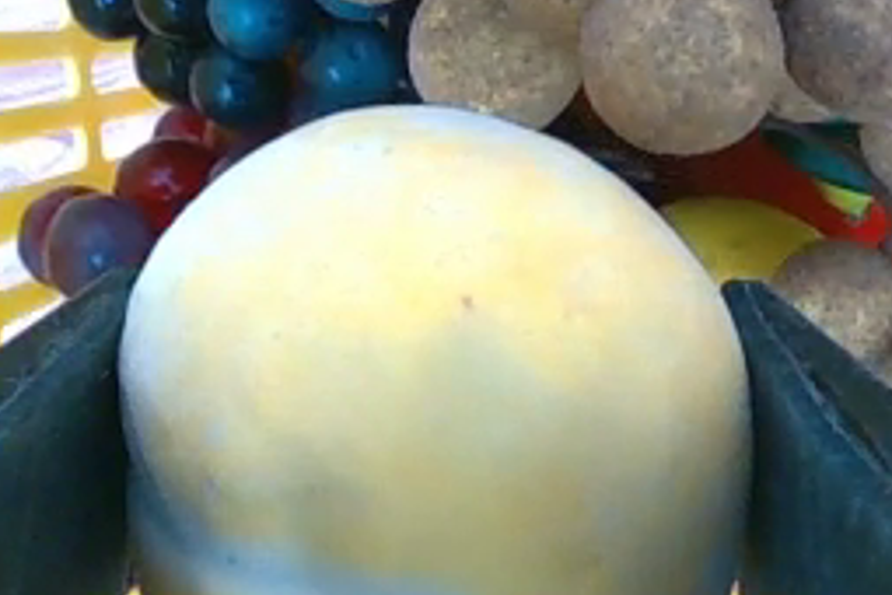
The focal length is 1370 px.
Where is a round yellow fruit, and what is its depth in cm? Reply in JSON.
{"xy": [432, 379], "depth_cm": 10.9}
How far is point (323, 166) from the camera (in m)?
0.121
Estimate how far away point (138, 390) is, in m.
0.120
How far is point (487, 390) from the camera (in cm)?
11.0
